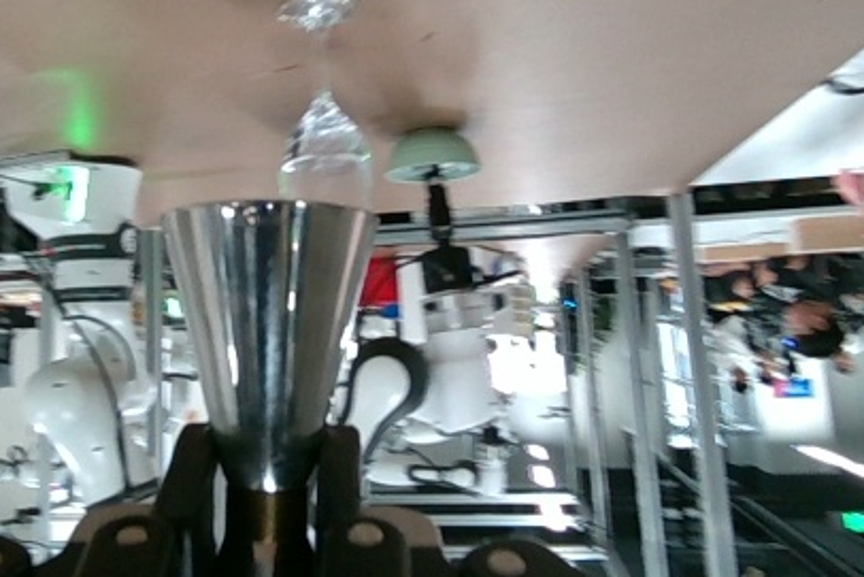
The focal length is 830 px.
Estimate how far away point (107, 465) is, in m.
1.13
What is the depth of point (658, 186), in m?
1.70
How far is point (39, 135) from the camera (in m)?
1.08
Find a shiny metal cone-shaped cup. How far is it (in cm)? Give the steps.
Location: (267, 269)
Opposite edges: (270, 201), (270, 490)
Span in pixels = 490 - 201 = 289 px
Physical span ≈ 5.0 cm
Distance from the camera = focal length · physical span / span in pixels = 830 · 5.0 / 289 = 14.4 cm
